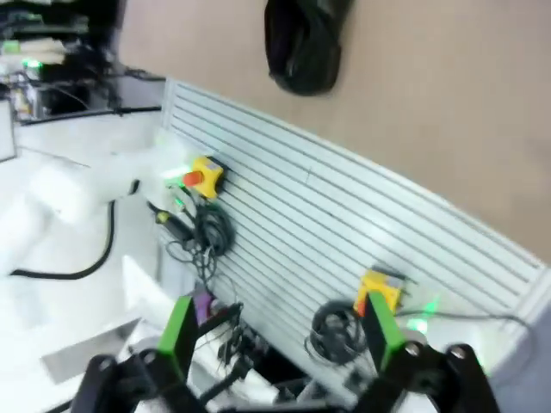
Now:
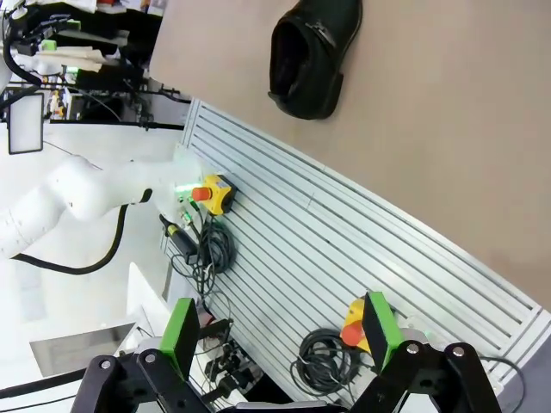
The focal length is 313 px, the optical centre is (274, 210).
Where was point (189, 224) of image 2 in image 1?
[183, 210]
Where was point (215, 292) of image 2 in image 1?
[218, 275]
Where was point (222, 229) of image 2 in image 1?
[217, 211]
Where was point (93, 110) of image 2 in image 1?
[59, 102]
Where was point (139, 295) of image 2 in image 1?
[138, 287]
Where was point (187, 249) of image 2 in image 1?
[182, 235]
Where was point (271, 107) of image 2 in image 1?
[266, 85]
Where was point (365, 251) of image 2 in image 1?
[370, 221]
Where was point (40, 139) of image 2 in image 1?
[12, 145]
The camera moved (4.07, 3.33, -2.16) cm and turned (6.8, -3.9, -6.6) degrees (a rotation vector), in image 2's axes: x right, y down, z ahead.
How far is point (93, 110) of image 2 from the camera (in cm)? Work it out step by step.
Same point in image 1: (59, 102)
Lens distortion: too large to triangulate
Depth by eye ≈ 289.5 cm
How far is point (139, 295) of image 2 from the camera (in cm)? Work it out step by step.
Same point in image 1: (138, 287)
Lens distortion: too large to triangulate
Depth by eye ≈ 108.0 cm
